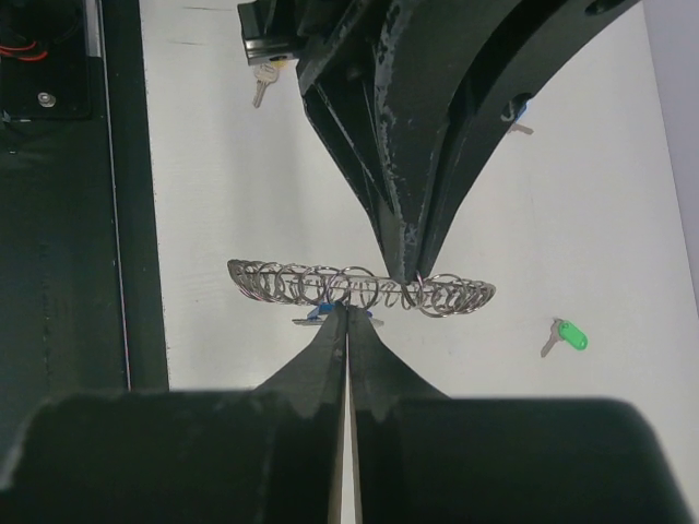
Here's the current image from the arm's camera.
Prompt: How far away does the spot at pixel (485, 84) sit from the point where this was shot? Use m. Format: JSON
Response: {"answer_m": 0.102}

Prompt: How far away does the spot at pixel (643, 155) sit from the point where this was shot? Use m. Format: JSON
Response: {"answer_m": 0.605}

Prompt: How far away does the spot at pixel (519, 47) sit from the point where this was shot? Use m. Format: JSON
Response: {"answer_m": 0.091}

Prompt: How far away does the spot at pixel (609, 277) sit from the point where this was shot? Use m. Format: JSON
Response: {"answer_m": 0.565}

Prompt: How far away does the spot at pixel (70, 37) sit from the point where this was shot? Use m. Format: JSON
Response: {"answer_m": 0.404}

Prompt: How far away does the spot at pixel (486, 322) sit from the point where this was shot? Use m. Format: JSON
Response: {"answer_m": 0.506}

